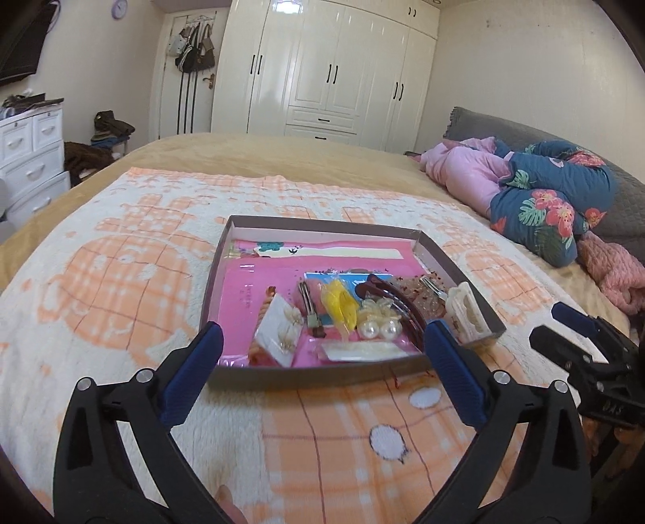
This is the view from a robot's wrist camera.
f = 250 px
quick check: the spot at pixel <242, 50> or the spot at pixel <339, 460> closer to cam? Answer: the spot at pixel <339, 460>
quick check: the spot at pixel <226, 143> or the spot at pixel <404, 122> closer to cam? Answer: the spot at pixel <226, 143>
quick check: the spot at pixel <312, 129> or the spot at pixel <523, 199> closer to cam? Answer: the spot at pixel <523, 199>
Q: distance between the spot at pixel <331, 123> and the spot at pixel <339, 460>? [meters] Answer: approx. 2.79 metres
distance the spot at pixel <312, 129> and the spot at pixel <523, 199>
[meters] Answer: approx. 2.32 metres
